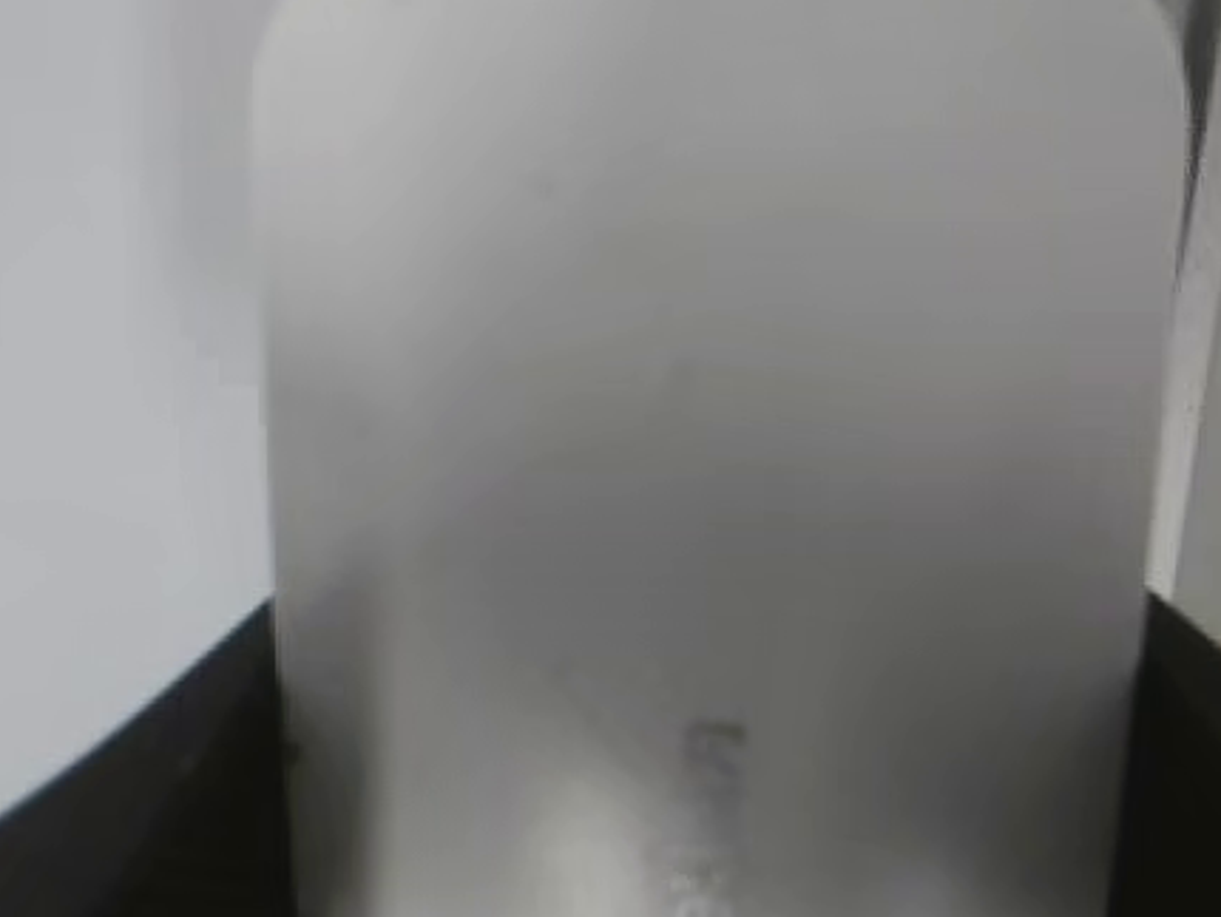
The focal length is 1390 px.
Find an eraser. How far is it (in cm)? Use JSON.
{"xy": [708, 461], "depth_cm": 9.6}
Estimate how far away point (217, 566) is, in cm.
17.7
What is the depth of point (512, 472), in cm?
9.6
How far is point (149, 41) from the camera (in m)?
0.158
